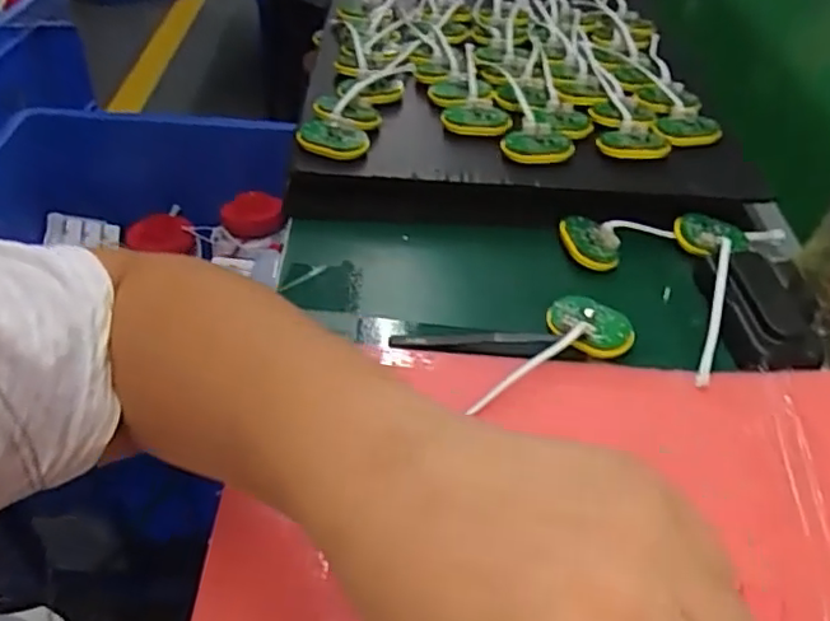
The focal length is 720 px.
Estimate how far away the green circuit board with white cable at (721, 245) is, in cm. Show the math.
Edge pixels: (683, 214), (708, 382)
True span ≈ 11.5 cm
Span in the image = √((708 - 683)² + (382 - 214)²) = 170 px
Depth = focal length · true span / span in the image = 720 · 11.5 / 170 = 48.7 cm
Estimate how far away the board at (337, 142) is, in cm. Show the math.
Edge pixels: (296, 130), (369, 149)
True span ≈ 5.7 cm
Span in the image = √((369 - 296)² + (149 - 130)²) = 75 px
Depth = focal length · true span / span in the image = 720 · 5.7 / 75 = 54.7 cm
